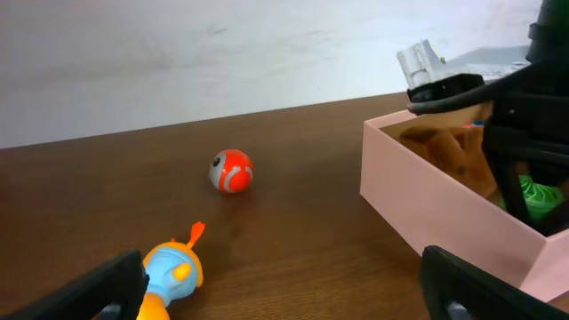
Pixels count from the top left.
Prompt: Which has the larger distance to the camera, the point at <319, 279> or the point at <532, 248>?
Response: the point at <319, 279>

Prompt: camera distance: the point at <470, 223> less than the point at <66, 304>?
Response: no

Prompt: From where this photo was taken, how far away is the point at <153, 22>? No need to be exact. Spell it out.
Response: fifty-one centimetres

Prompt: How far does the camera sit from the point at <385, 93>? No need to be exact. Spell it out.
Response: sixty-four centimetres

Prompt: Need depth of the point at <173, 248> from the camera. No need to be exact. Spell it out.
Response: twenty-six centimetres

